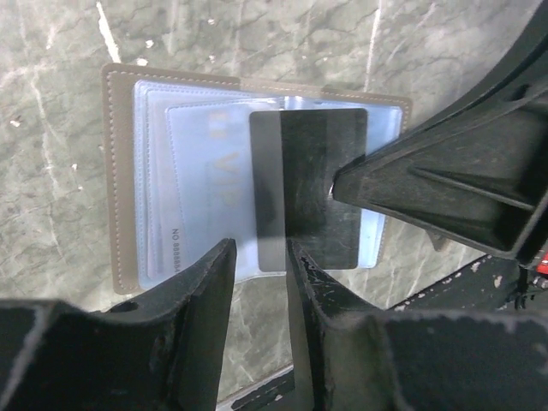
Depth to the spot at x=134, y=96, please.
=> The spot at x=134, y=96 sits about 5.6 inches away.
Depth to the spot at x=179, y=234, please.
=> The spot at x=179, y=234 sits about 6.6 inches away.
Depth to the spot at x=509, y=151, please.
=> The spot at x=509, y=151 sits about 5.2 inches away.
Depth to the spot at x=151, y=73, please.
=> The spot at x=151, y=73 sits about 5.7 inches away.
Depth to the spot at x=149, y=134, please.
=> The spot at x=149, y=134 sits about 5.9 inches away.
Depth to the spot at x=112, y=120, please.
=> The spot at x=112, y=120 sits about 5.6 inches away.
